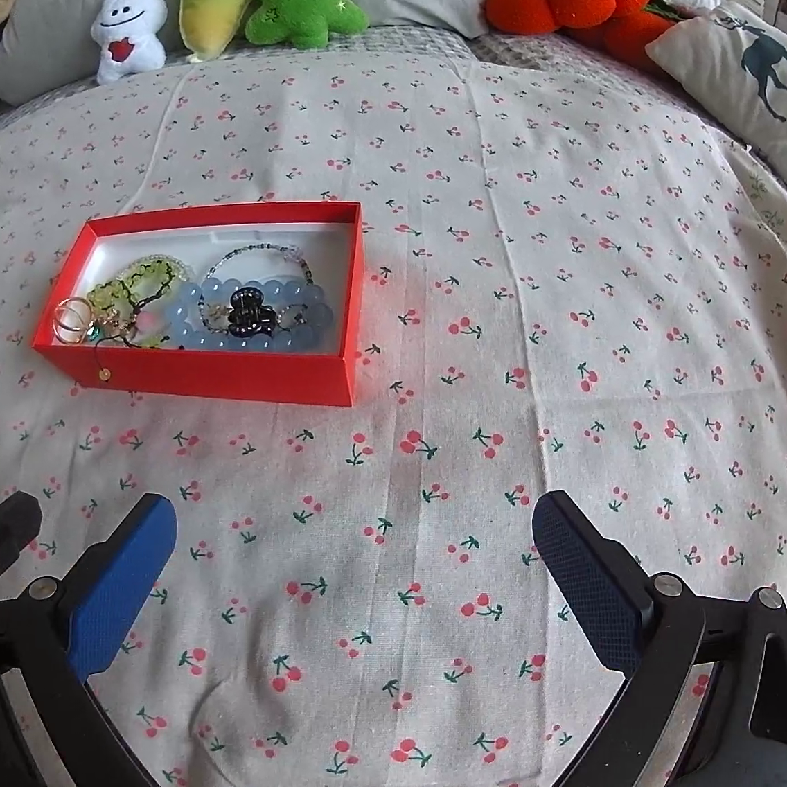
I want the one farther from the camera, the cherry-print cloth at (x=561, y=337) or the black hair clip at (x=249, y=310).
The cherry-print cloth
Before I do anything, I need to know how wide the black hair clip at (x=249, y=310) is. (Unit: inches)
0.9 inches
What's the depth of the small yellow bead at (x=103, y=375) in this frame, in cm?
21.0 centimeters
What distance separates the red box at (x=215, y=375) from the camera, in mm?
197 millimeters
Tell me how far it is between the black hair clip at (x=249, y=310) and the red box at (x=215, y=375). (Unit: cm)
3.5 centimeters
